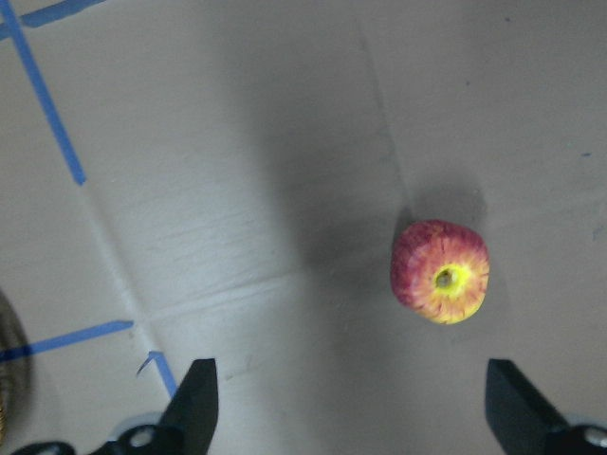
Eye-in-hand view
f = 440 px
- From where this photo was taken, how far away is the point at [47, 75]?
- 0.312 metres.
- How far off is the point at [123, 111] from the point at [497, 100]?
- 0.267 metres.
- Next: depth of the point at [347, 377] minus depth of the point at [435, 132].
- 0.049 metres.
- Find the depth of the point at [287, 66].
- 0.310 metres.
